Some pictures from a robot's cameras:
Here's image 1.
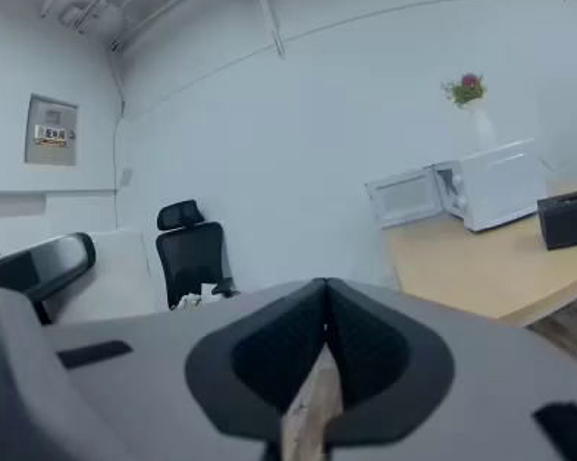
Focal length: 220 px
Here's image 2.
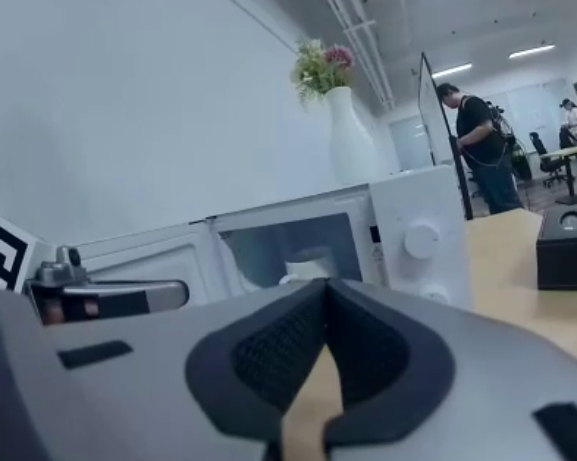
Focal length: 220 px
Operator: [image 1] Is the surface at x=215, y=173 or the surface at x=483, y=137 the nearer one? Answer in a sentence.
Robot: In the depth comparison of the surface at x=215, y=173 and the surface at x=483, y=137, the closer one is the surface at x=483, y=137.
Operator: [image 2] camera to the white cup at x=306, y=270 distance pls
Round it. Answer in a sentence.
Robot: The picture puts the white cup at x=306, y=270 at a depth of 0.41 meters.
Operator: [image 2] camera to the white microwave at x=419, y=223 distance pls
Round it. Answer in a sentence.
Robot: The z-distance from the camera to the white microwave at x=419, y=223 is 0.21 meters.
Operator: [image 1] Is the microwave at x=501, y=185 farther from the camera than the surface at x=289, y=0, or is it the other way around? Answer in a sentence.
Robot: Comparing the surface at x=289, y=0 and the microwave at x=501, y=185, the more distant object is the surface at x=289, y=0.
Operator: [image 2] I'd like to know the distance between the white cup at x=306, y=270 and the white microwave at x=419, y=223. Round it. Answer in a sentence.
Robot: distance from the white cup at x=306, y=270 to the white microwave at x=419, y=223 is roughly 0.24 meters
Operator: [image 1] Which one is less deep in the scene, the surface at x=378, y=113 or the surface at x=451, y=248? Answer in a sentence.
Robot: Measured from the camera, the closer of the surface at x=378, y=113 and the surface at x=451, y=248 is the surface at x=451, y=248.
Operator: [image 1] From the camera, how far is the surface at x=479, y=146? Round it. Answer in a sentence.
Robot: Along the camera's viewing axis, the surface at x=479, y=146 is 0.62 meters out.
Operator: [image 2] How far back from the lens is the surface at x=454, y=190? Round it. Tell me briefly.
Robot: The scene depth at the surface at x=454, y=190 is 0.19 meters.
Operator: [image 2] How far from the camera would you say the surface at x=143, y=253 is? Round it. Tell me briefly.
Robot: The surface at x=143, y=253 sits 0.35 meters from the camera.
